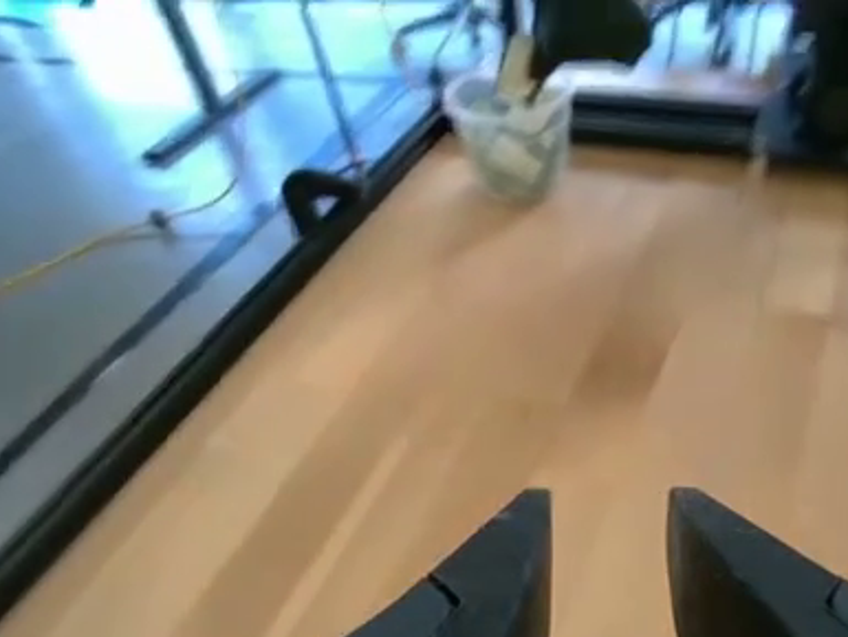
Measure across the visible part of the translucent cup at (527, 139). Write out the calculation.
Real size ≈ 9.2 cm
Opposite edges: (458, 134), (570, 143)
Size in pixels = √((570 − 458)² + (143 − 134)²) = 112 px
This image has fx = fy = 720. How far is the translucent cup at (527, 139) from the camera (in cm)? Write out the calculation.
Depth = focal length × real size ÷ size in pixels = 720 × 9.2 ÷ 112 = 59.1 cm
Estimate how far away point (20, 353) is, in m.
1.878
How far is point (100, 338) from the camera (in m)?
1.886
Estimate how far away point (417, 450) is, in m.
0.436
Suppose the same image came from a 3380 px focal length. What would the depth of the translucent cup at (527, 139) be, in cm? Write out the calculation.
Depth = focal length × real size ÷ size in pixels = 3380 × 9.2 ÷ 112 = 277.6 cm
